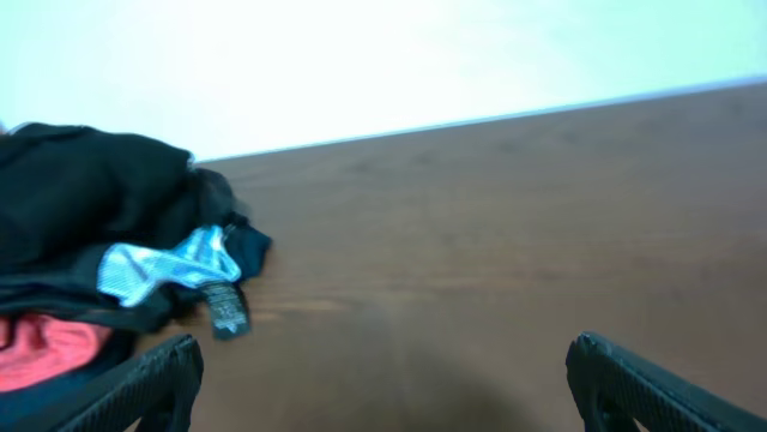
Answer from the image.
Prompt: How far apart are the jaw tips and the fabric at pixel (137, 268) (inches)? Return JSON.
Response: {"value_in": 10.9}

